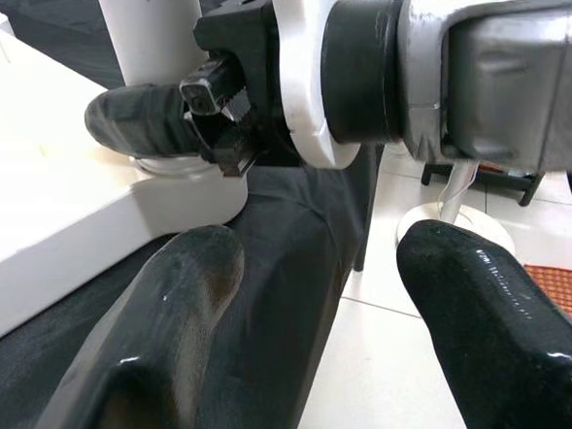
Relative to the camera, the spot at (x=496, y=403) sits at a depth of 61 millimeters.
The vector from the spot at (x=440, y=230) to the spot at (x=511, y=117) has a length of 37 millimeters.
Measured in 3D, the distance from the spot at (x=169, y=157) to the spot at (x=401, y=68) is 101 millimeters.
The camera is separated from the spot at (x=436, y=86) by 104 millimeters.
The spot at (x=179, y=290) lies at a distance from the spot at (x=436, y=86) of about 83 millimeters.
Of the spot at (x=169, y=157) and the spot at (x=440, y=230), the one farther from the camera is the spot at (x=169, y=157).
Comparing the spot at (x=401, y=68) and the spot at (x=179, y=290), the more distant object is the spot at (x=401, y=68).
